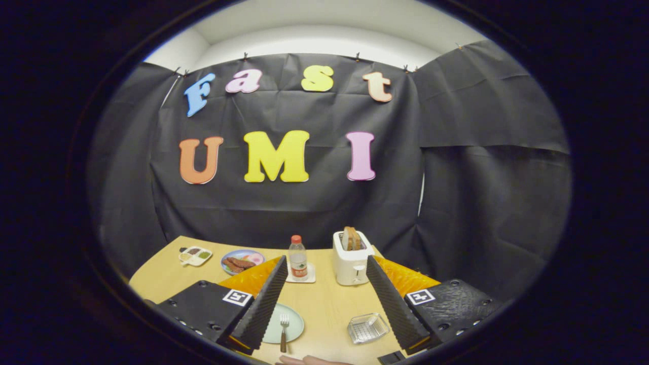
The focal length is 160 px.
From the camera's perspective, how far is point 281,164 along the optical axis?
849mm

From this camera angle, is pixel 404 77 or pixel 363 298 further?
pixel 404 77

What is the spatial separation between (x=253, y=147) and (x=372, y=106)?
0.778 meters

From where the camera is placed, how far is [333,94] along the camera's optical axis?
86.9 cm

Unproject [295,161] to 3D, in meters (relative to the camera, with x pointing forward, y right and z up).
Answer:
(0.860, -0.180, 0.148)

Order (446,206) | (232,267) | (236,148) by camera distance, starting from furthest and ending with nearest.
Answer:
(236,148), (446,206), (232,267)

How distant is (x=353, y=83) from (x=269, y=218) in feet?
3.637

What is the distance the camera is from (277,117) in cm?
82.4

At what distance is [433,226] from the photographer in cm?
77.7

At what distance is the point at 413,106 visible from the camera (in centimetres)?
89.9

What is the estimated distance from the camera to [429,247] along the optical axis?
2.522 feet

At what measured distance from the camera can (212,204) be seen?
777 mm

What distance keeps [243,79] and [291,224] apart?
1.150 metres

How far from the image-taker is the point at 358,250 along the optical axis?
0.515 metres

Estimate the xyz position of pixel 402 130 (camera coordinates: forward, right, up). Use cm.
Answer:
(91.9, 47.3, 40.9)

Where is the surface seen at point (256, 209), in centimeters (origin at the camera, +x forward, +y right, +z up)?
(83.2, -40.3, -15.3)

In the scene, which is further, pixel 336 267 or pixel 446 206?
pixel 446 206

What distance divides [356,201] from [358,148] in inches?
13.59

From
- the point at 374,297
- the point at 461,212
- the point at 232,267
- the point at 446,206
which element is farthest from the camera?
the point at 446,206

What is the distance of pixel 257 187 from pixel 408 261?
1117 millimetres

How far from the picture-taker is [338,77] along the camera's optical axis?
2.848 ft

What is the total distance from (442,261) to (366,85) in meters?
1.333

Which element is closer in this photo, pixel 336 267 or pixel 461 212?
pixel 336 267
